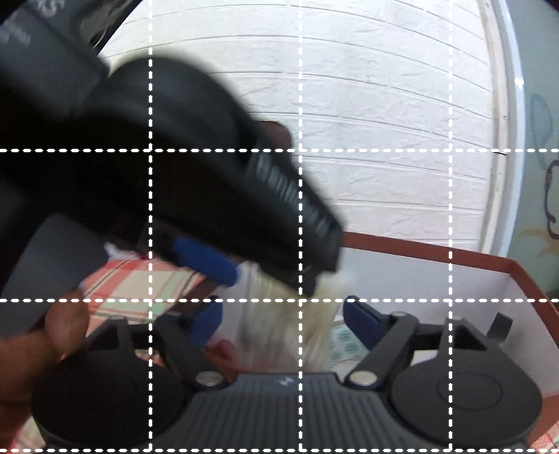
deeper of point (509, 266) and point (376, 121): point (376, 121)
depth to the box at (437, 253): 0.22 m
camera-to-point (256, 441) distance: 0.04 m
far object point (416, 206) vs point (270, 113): point (416, 206)
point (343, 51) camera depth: 0.36 m
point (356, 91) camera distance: 0.38 m
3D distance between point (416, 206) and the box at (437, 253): 0.28 m
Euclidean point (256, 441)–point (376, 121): 0.46 m
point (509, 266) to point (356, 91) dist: 0.35 m
